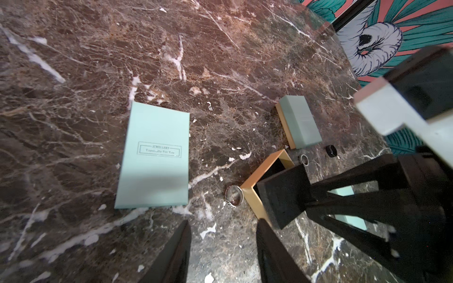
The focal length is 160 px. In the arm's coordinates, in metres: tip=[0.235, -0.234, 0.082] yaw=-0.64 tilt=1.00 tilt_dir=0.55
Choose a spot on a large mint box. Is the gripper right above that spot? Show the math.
Large mint box: pixel (304, 135)
Where the gripper would land: (185, 222)
Gap right in the image ≈ 0.162 m
Gap up in the image ≈ 0.108 m
Image right, in the arm's axes = (cos(yaw), sin(yaw)) = (cos(-0.64), sin(-0.64)) = (0.802, -0.597)
Image up, in the arm's axes = (-sin(yaw), cos(yaw)) = (0.597, 0.802)
Move = gap right × image right + gap up × image up = 0.162 × (0.802, -0.597) + 0.108 × (0.597, 0.802) = (0.194, -0.010) m
Goal = tip + move = (0.235, -0.234) + (0.194, -0.010) = (0.429, -0.244) m
Distance to move = √(0.194² + (-0.010)²) = 0.194 m
Lined up (within 0.02 m)? 0.194 ≥ 0.02, so no
